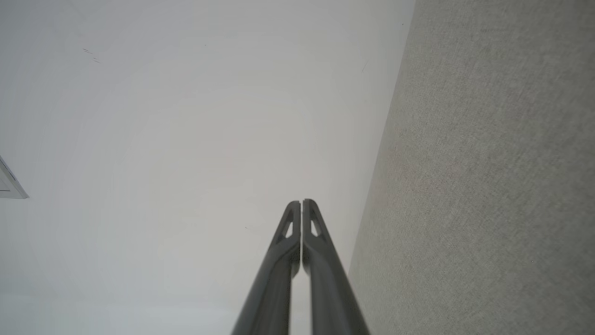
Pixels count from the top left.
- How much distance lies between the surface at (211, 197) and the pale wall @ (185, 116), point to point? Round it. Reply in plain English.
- The direct distance between the surface at (211, 197) and the pale wall @ (185, 116) works out to 10 inches.
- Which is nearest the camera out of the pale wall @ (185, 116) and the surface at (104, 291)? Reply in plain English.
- In the comparison between the pale wall @ (185, 116) and the surface at (104, 291), the closer to the camera is the pale wall @ (185, 116).
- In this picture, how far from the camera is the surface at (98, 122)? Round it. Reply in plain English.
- The camera depth at the surface at (98, 122) is 23 inches.
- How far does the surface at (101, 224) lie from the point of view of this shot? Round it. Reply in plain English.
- The z-distance from the camera to the surface at (101, 224) is 29 inches.
